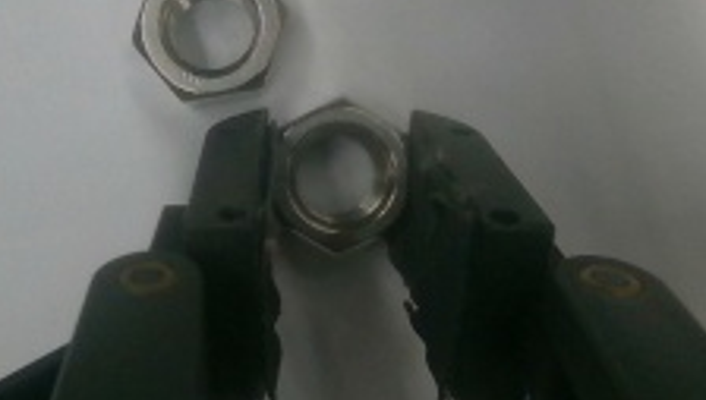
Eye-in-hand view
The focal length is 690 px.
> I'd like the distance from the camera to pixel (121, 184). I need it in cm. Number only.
11
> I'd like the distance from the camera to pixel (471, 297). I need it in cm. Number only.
8
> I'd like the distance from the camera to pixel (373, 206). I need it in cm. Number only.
9
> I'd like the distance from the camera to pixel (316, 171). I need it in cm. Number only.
9
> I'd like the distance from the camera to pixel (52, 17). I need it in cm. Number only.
11
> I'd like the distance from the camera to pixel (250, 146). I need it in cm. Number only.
8
